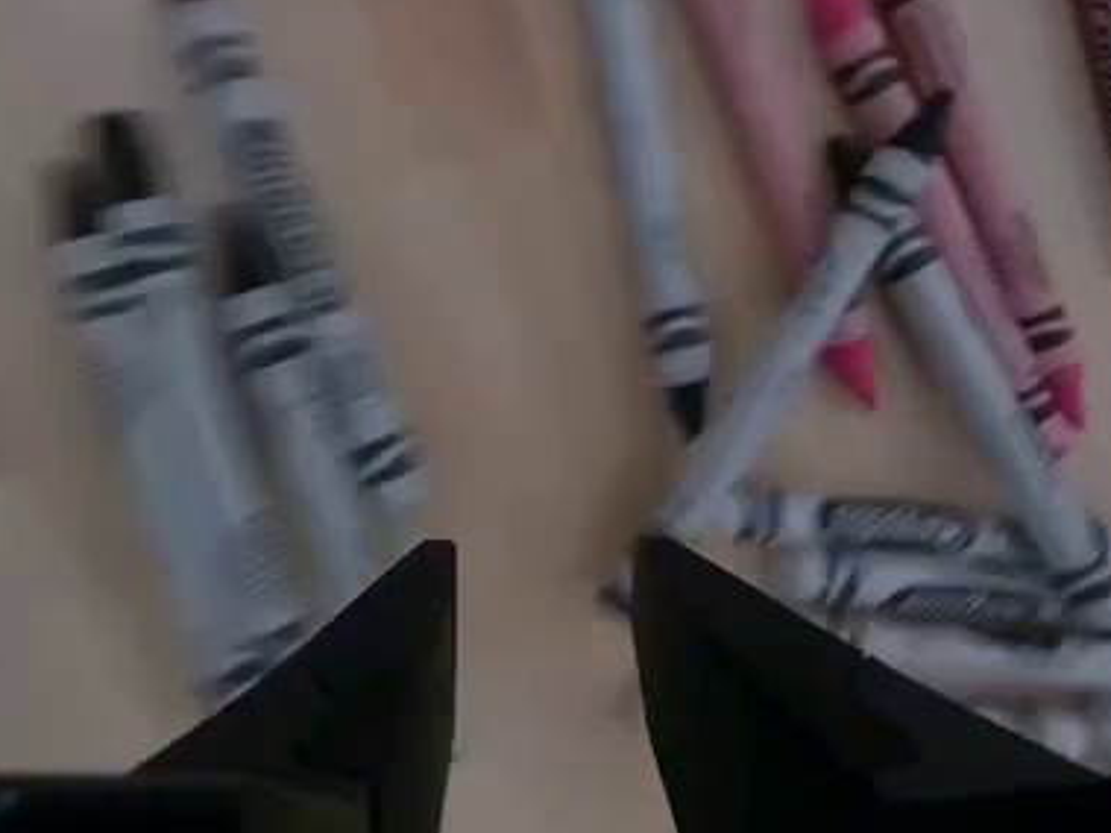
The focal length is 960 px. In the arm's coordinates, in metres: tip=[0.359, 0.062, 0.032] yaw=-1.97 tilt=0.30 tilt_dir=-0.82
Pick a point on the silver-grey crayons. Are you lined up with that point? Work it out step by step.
Silver-grey crayons: at (247, 373)
Where the gripper would land: (493, 500)
Offset right in the picture ≈ -0.038 m
Offset up in the picture ≈ 0.020 m
Picture right, in the arm's axes = (cos(yaw), sin(yaw)) = (cos(-1.97), sin(-1.97)) = (-0.389, -0.921)
Picture up, in the arm's axes = (-sin(yaw), cos(yaw)) = (0.921, -0.389)
Move = offset right × picture right + offset up × picture up = -0.038 × (-0.389, -0.921) + 0.020 × (0.921, -0.389) = (0.033, 0.027) m
Goal = tip + move = (0.359, 0.062) + (0.033, 0.027) = (0.392, 0.089) m
Length of the move = √(0.033² + 0.027²) = 0.043 m
Lined up (within 0.02 m)? 0.043 ≥ 0.02, so no
